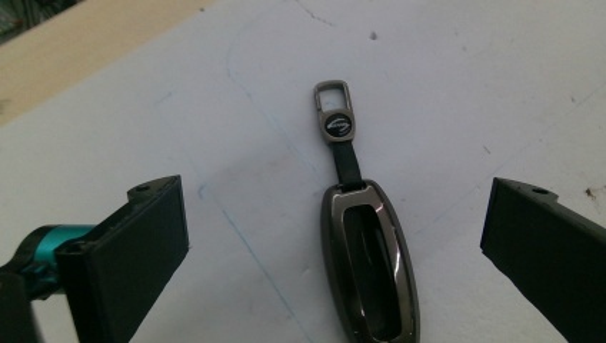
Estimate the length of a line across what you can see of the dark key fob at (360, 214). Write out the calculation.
True span ≈ 3.6 cm
Edges: (322, 224), (391, 206)
Apparent span = √((391 − 322)² + (224 − 206)²) = 71 px
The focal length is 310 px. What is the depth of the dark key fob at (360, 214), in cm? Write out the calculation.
Distance from the camera = focal length × true span / apparent span = 310 × 3.6 / 71 = 15.7 cm
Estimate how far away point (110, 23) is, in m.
0.24
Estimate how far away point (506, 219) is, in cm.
8.8
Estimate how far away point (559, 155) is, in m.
0.18
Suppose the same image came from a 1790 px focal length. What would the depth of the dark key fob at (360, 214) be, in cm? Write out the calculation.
Distance from the camera = focal length × true span / apparent span = 1790 × 3.6 / 71 = 90.8 cm
